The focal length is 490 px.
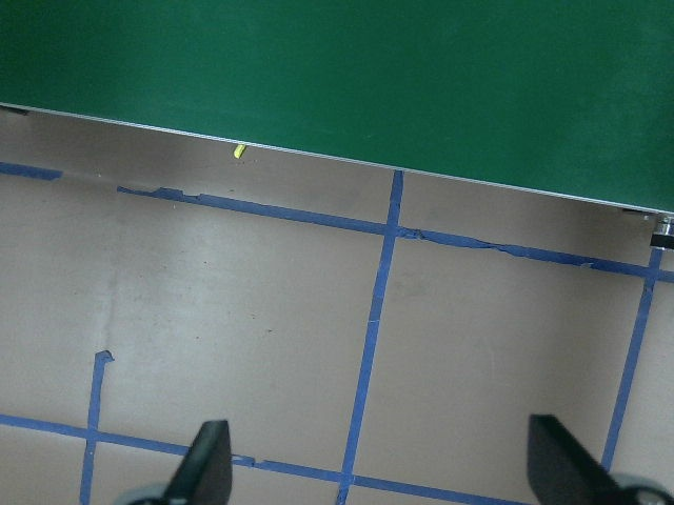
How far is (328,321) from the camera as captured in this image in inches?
17.89

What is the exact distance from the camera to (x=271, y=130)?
0.364 metres

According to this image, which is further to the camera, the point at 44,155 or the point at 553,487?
the point at 44,155

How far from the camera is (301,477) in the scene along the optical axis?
471 mm

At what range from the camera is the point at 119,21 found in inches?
14.22

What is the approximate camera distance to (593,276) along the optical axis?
0.445 metres

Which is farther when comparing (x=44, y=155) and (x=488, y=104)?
(x=44, y=155)

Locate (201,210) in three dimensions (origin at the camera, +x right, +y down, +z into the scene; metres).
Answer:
(-0.128, -0.038, 0.447)

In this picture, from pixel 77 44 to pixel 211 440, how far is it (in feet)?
1.149

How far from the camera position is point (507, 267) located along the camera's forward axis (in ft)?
1.462

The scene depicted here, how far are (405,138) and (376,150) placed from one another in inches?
0.94

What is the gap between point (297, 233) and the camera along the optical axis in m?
0.447

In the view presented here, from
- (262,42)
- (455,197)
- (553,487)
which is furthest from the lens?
(455,197)

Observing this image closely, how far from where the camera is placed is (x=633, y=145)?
361mm

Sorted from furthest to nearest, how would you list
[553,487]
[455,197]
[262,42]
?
[455,197] → [262,42] → [553,487]

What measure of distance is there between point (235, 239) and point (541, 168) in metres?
0.266

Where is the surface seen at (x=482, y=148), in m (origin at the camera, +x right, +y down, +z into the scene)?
(0.105, -0.077, 0.363)

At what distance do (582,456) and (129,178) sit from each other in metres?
0.428

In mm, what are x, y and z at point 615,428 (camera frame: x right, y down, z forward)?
(259, 167, 458)

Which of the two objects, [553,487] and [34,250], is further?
[34,250]

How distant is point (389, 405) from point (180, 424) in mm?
201

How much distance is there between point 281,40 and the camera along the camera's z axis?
0.360 meters

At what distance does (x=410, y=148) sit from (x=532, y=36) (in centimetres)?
12.1
